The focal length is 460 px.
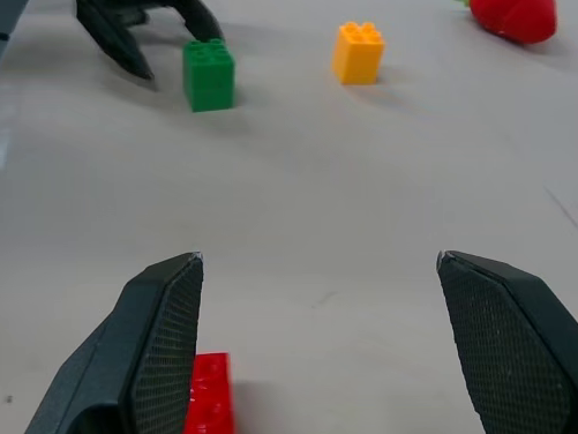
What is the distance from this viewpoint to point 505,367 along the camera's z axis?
0.074 meters

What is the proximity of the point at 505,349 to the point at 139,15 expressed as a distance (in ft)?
1.319

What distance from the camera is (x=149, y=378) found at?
0.064 metres

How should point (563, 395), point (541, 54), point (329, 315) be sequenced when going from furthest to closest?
point (541, 54) → point (329, 315) → point (563, 395)

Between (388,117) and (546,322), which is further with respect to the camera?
(388,117)

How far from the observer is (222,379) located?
0.167 m

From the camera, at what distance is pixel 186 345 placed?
0.276ft

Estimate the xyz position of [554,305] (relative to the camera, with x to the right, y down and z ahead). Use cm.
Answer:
(4.1, 1.4, 7.1)

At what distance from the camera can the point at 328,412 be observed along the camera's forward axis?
18.5cm

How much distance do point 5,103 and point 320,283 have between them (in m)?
0.248

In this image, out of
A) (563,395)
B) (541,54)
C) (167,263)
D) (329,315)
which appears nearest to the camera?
(563,395)

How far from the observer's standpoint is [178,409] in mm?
77

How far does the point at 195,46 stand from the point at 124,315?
29.1cm

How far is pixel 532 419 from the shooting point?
67 mm

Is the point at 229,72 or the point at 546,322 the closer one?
the point at 546,322

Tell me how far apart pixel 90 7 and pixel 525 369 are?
14.17 inches

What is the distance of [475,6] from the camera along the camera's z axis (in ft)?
1.643

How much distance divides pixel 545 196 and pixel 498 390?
0.948 feet

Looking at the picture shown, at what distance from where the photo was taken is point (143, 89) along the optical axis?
1.097 feet

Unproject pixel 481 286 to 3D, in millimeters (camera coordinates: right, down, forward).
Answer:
(35, 13, 82)

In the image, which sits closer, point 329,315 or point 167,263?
point 167,263

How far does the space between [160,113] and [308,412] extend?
0.223 m

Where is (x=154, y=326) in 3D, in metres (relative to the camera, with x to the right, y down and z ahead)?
(-0.020, 0.016, 0.067)
